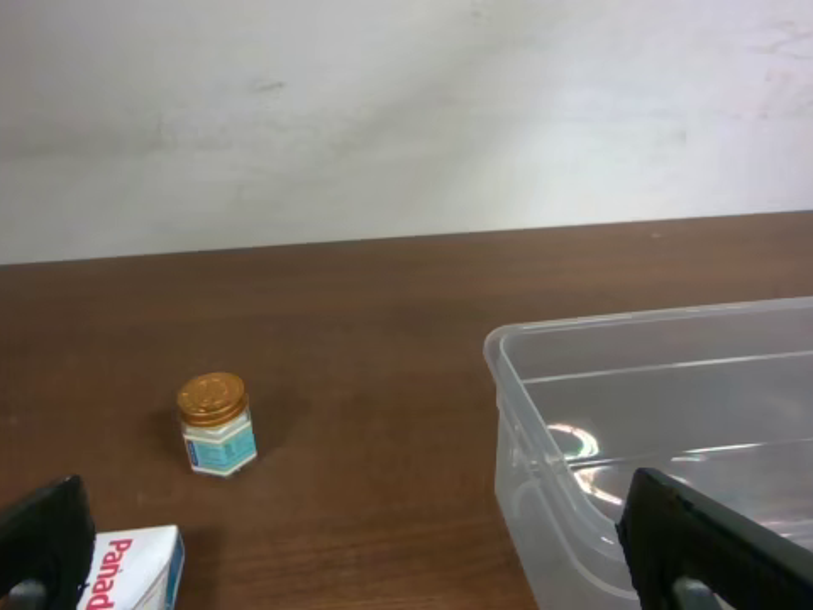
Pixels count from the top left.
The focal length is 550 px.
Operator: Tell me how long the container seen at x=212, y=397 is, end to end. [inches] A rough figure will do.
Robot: ~2 inches.
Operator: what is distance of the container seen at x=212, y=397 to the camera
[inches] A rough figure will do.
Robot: ~12 inches.
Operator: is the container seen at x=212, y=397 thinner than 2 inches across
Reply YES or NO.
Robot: YES.
